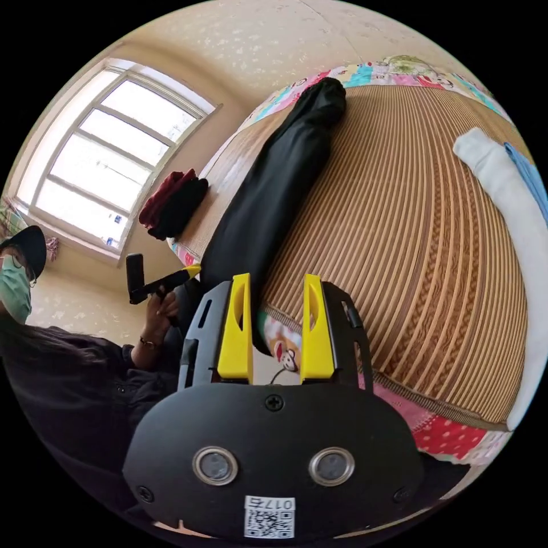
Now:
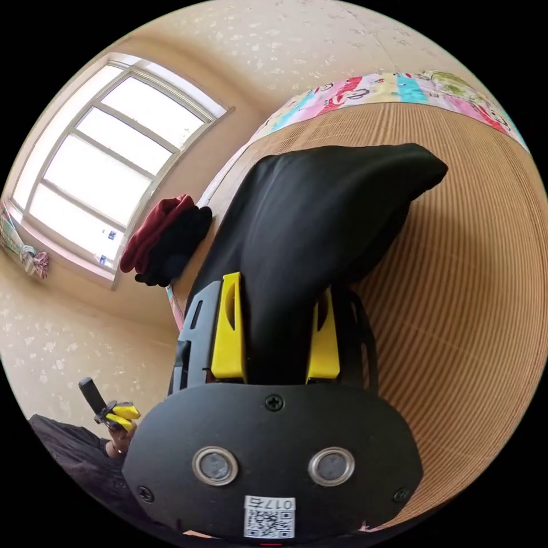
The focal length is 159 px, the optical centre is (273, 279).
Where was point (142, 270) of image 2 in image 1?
[155, 224]
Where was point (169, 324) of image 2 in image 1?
hidden
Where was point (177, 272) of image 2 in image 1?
[180, 229]
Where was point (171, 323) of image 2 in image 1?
hidden
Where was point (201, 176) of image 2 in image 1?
[196, 165]
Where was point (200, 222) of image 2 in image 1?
[199, 190]
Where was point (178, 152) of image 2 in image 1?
[175, 145]
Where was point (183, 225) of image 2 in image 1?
[187, 190]
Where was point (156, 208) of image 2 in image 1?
[167, 178]
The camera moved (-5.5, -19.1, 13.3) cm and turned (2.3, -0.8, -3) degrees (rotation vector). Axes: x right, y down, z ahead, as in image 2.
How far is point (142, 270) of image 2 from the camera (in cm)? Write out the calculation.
Same point in image 1: (155, 224)
Lens distortion: too large to triangulate
Estimated depth ≈ 38.4 cm
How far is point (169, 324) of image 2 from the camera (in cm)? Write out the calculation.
Same point in image 1: hidden, so can't triangulate
Estimated depth ≈ 128.3 cm
